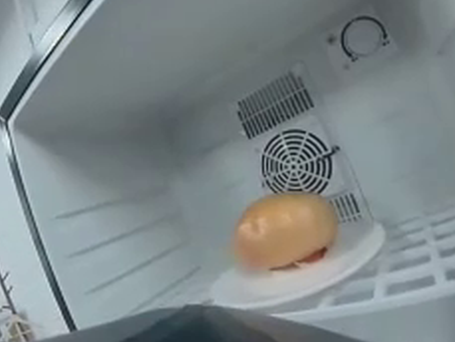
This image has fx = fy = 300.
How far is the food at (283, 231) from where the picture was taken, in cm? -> Roughly 22.8 cm from the viewpoint.
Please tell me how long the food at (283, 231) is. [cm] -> Around 8.3 cm, longest side.
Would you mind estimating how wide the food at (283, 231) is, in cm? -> It's about 5.8 cm across.
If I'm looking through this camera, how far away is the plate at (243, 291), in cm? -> The camera is 23.9 cm from the plate at (243, 291).
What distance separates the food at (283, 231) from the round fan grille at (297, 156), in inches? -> Around 4.8 in.
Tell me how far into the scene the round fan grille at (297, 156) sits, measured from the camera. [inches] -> It's about 12.9 in away.
